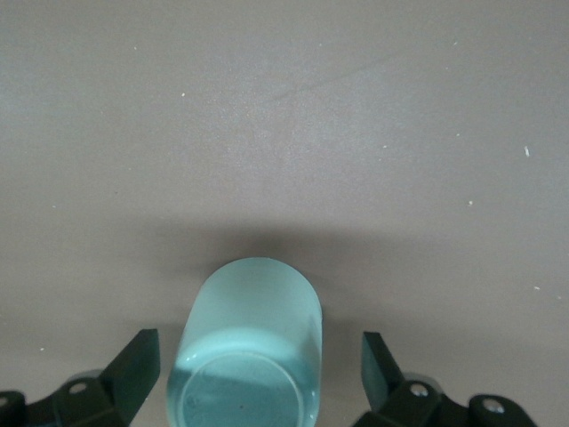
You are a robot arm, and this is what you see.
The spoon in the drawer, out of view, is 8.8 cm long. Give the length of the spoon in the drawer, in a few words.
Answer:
8.8 cm
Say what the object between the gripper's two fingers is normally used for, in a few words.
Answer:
holding drinks
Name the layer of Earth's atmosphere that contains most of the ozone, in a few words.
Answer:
the stratosphere
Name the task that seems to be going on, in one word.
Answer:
Grasping
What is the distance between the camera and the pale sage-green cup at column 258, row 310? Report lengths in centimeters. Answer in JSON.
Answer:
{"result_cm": 14.0}
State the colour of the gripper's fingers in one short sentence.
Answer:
The gripper's fingers are black.
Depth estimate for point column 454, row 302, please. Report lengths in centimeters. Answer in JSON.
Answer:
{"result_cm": 20.2}
